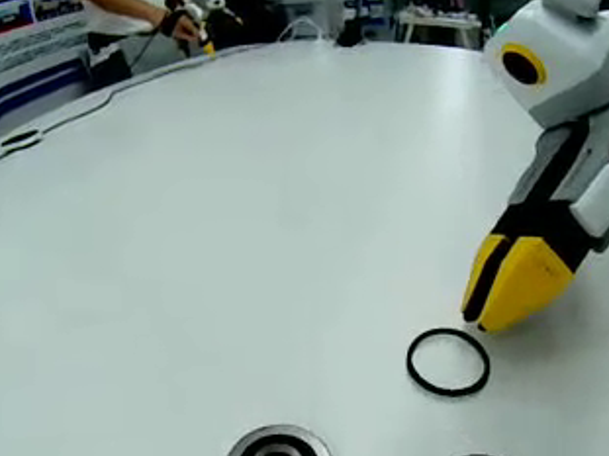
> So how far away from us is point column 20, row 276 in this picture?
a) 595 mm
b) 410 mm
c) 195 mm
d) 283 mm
d
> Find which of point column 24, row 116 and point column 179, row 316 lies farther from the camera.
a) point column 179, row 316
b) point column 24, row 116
b
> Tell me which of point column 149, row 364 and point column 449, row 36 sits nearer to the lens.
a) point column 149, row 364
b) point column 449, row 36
a
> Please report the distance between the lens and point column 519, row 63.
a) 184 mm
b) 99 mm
a
